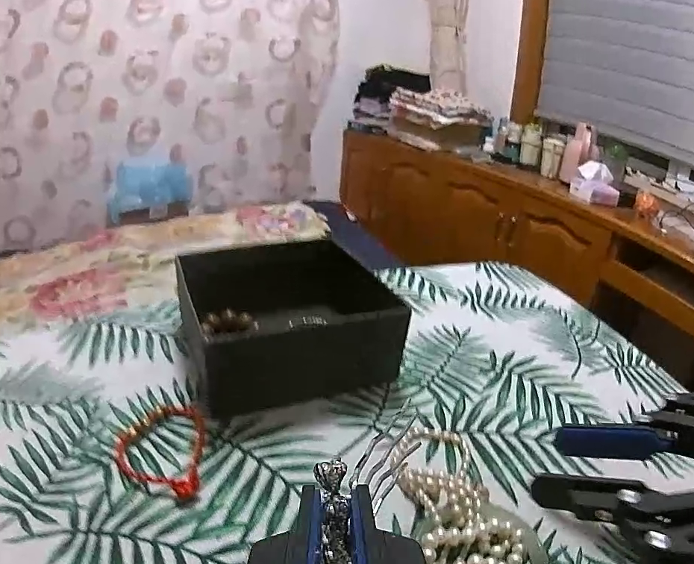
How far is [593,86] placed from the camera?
1580 millimetres

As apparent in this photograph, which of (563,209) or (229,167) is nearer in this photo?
(563,209)

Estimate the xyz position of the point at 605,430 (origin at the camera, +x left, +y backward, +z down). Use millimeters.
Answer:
(-129, -193, 67)

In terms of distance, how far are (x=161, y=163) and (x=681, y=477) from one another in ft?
6.989

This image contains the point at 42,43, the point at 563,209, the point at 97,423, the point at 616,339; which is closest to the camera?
the point at 97,423

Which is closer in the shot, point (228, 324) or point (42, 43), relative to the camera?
point (228, 324)

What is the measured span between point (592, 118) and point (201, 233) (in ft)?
5.094

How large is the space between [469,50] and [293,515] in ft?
7.636

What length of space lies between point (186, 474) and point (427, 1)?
2466 millimetres

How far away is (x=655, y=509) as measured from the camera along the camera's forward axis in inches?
5.07

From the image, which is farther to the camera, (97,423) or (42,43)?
(42,43)

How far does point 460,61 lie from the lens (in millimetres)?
2026

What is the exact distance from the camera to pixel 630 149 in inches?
59.72

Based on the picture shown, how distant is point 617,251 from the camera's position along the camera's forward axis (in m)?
1.179

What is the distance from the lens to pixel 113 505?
189 mm

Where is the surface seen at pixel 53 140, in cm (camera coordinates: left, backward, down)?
(123.8, -164.2, -68.8)

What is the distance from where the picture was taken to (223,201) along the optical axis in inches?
84.37

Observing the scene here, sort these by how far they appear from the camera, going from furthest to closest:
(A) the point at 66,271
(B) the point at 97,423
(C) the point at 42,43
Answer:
(C) the point at 42,43, (A) the point at 66,271, (B) the point at 97,423

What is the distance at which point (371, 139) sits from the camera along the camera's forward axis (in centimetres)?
215.0

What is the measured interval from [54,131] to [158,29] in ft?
2.039

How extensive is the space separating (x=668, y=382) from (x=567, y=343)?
0.357ft

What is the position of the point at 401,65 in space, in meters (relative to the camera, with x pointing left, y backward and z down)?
(-0.289, -2.269, -1.180)

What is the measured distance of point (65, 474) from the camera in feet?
0.657
